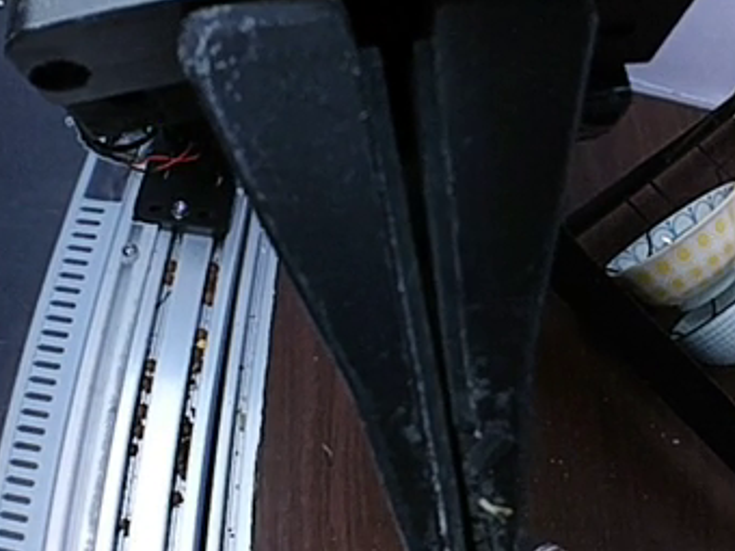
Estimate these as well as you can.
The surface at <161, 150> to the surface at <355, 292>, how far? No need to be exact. Around 48 cm
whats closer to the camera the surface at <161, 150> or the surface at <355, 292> The surface at <355, 292>
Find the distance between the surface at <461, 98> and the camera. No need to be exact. Around 8 cm
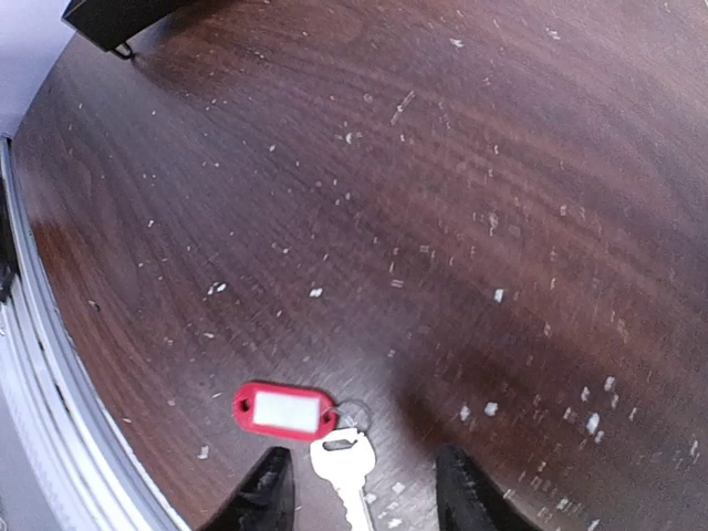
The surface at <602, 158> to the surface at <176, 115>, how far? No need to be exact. Around 23 cm
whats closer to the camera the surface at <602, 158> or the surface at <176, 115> The surface at <602, 158>
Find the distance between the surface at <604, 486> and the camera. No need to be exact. Around 10 cm
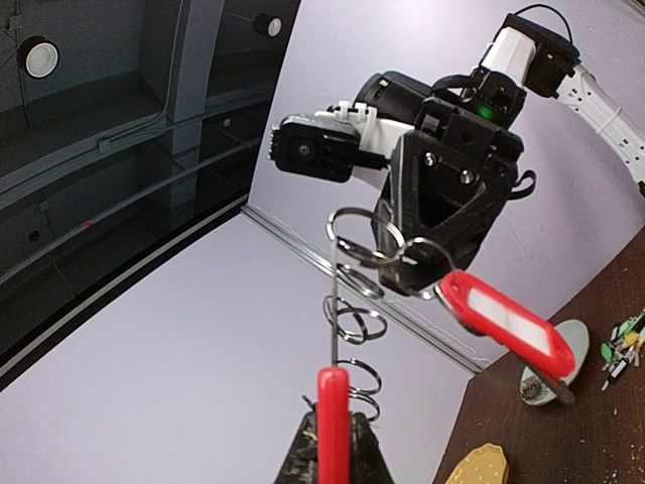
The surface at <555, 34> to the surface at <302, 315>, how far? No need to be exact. Around 88 cm
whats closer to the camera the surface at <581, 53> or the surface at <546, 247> The surface at <581, 53>
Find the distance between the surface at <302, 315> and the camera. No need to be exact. Around 95 cm
